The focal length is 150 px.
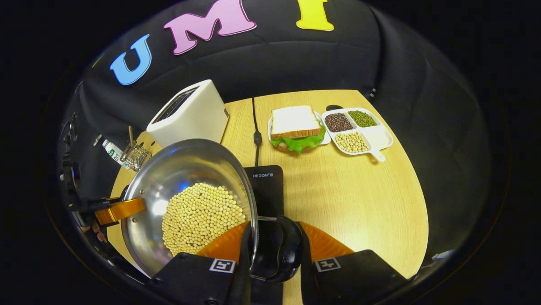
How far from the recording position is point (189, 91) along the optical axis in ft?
1.06

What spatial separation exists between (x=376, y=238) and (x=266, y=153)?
29.0 centimetres

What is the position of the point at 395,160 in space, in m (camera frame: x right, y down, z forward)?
(0.266, 0.014, 0.227)

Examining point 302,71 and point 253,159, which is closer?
point 253,159

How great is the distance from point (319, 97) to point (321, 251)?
484mm

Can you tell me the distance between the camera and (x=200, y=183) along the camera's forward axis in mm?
234

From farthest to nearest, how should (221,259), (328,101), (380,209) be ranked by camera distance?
(328,101), (380,209), (221,259)

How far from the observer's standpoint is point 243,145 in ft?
1.16

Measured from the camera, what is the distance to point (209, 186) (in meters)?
0.23

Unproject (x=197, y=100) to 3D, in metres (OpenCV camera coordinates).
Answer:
(-0.161, -0.134, 0.279)

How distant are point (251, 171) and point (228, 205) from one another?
0.07m

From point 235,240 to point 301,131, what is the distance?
234 millimetres

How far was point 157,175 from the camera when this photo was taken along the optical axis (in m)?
0.21

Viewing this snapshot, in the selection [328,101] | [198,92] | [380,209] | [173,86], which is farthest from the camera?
[173,86]

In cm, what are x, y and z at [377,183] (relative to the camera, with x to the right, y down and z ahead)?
(19.6, 6.0, 21.0)

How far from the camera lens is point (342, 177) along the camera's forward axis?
0.784 ft

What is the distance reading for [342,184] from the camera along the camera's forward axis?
0.755ft

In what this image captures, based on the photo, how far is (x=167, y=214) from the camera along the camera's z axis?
0.653 ft

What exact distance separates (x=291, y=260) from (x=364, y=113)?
1.319 feet

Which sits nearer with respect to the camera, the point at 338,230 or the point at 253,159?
the point at 338,230

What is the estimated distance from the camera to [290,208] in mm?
224

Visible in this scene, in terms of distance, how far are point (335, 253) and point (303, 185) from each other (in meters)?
0.18
